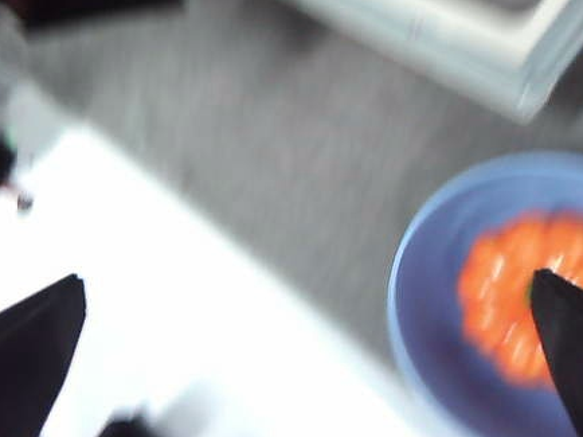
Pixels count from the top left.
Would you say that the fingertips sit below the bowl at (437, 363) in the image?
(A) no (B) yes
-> A
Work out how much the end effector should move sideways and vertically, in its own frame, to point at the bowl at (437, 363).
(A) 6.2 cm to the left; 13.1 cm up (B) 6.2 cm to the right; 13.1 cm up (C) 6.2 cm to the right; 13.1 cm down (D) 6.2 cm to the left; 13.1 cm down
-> C
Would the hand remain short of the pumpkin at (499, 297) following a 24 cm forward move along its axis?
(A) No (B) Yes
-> A
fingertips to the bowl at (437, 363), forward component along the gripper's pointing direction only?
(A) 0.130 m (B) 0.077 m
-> A
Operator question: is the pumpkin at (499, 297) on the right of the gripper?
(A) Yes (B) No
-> A
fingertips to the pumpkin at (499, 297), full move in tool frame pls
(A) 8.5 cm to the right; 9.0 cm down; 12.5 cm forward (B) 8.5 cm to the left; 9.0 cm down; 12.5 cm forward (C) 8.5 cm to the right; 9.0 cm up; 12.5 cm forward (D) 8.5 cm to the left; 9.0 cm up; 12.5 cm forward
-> A
